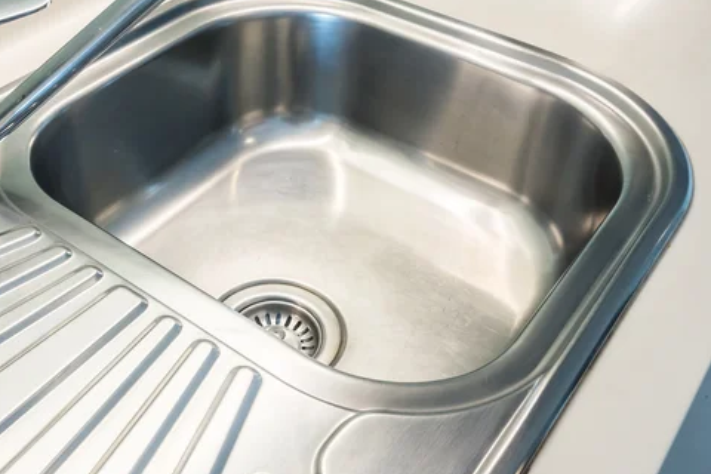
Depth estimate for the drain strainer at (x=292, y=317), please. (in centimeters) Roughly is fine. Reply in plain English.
It's 79 centimeters away.
